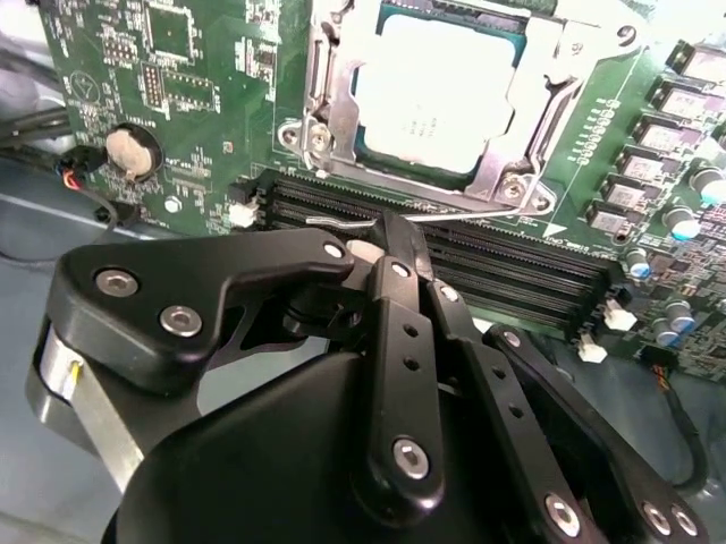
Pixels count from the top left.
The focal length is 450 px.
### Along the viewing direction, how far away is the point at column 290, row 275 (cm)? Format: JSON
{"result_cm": 10.2}

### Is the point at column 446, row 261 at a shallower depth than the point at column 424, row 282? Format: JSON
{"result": false}

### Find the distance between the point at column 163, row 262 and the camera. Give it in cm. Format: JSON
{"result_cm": 8.4}

